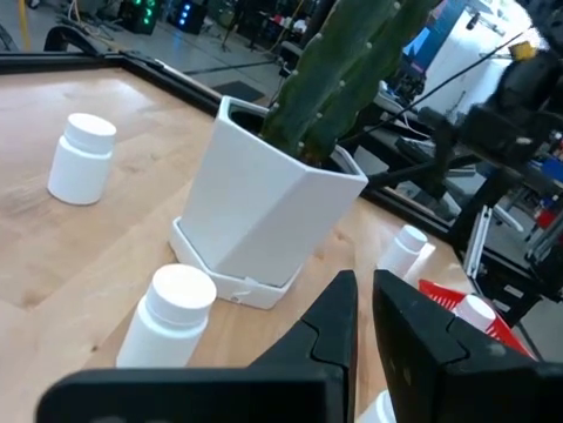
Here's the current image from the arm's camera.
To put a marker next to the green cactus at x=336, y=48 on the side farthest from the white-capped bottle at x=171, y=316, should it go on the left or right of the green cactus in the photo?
Right
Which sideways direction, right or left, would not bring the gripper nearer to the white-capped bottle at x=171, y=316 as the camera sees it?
Right
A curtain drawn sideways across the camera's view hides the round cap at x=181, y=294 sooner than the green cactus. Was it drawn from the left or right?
Left
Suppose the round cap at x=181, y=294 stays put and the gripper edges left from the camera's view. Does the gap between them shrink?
Yes
